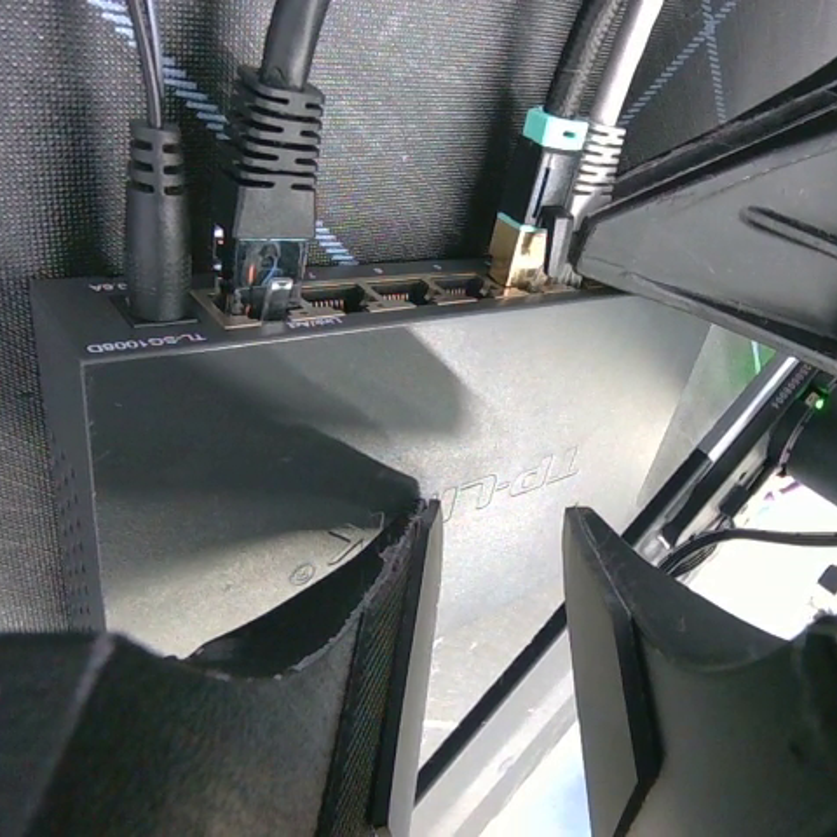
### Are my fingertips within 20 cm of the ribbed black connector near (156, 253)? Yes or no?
Yes

